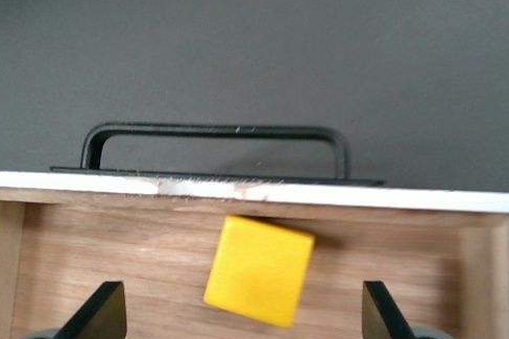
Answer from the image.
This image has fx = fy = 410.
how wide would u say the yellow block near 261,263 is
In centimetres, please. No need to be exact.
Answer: I'd estimate 5 cm.
